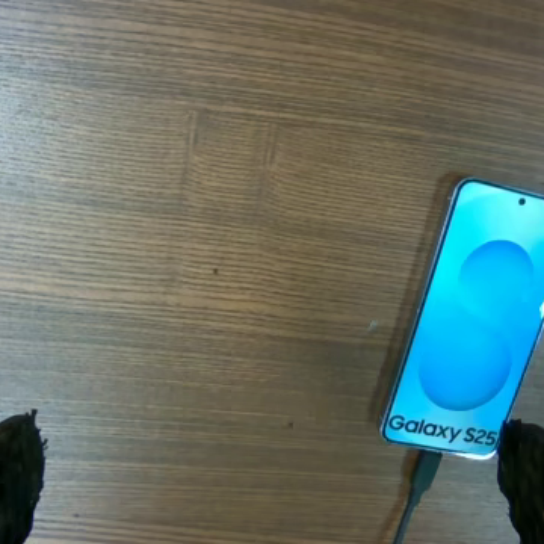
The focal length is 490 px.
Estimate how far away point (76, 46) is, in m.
0.212
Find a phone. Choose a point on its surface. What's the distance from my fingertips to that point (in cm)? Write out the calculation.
Where the fingertips would meet: at (275, 447), depth ≈ 9.5 cm
Phone: at (510, 236), depth ≈ 24.4 cm
Ahead = object depth - fingertip depth = 24.4 - 9.5 = 14.9 cm
Right of the fingertips ≈ 11.6 cm
Down from the fingertips ≈ -5.2 cm
Total distance = sqrt(ahead^2 + right^2 + down^2) = sqrt(14.9^2 + 11.6^2 + (-5.2)^2) = 19.6 cm
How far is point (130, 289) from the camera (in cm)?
23.8
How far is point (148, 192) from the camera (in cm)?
22.9
